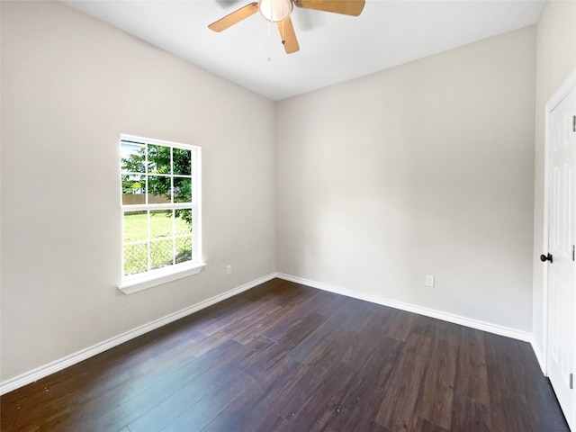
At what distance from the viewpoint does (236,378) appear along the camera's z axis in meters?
1.83

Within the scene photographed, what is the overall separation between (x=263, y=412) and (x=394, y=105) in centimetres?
315

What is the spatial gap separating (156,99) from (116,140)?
0.60 meters

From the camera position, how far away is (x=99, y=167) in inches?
83.4

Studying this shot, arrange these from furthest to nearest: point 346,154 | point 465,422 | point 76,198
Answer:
point 346,154
point 76,198
point 465,422

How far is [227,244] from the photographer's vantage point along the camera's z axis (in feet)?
10.8

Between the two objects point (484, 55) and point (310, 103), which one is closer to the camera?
point (484, 55)

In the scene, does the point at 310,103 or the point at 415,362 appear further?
the point at 310,103

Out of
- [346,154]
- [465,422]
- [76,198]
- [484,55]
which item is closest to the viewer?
[465,422]

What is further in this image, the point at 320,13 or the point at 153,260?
the point at 153,260

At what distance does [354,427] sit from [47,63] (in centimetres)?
324

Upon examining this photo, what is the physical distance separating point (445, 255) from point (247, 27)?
2.95 m

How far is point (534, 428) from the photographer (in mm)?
1415

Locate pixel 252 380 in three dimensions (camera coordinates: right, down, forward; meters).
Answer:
(-0.26, 1.20, 1.81)

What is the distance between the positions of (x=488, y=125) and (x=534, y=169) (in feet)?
1.81

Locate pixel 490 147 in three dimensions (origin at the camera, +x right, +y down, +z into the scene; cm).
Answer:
(192, -65, 235)

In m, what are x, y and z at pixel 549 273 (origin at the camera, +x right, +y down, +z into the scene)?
(1.92, 0.42, 1.81)

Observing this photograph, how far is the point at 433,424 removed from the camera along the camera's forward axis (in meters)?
1.45

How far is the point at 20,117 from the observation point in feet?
5.65

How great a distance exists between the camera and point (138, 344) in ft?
7.44

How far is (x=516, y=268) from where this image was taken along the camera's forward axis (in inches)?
90.0

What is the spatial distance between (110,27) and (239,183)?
195cm

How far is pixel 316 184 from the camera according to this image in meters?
3.55
